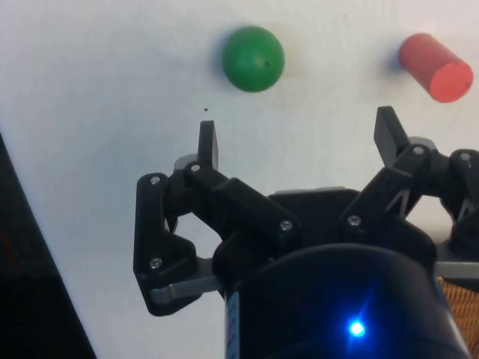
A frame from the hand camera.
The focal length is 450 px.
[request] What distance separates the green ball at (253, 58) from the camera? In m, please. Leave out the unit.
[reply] 0.300
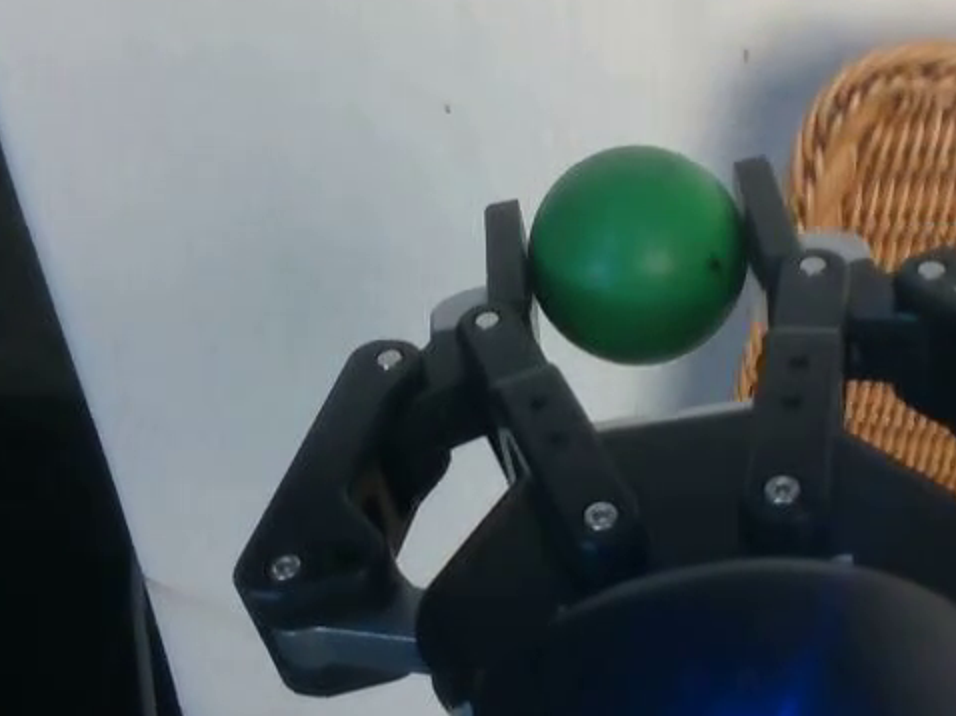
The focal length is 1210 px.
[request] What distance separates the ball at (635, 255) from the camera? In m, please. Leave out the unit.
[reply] 0.196
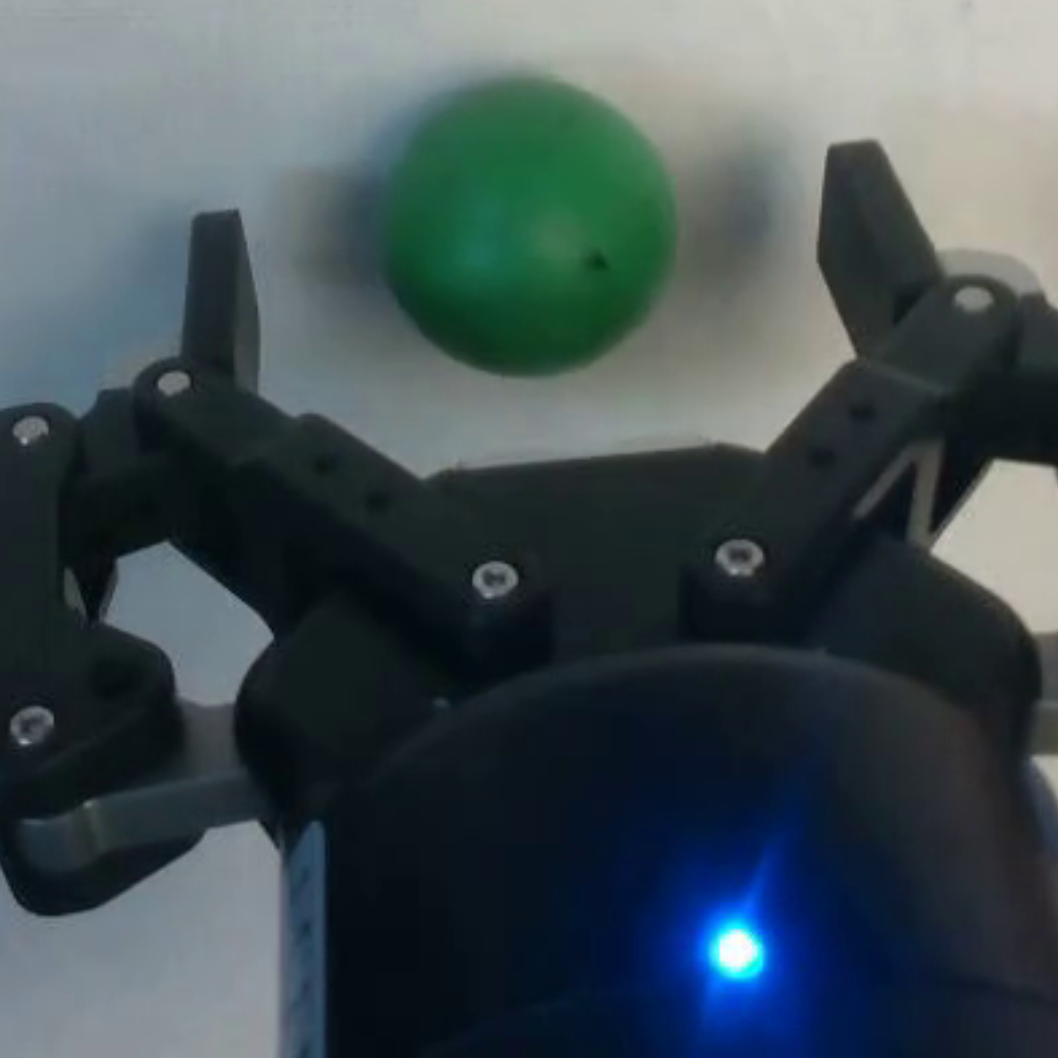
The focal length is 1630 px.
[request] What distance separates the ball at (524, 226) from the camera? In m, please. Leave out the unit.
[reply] 0.225
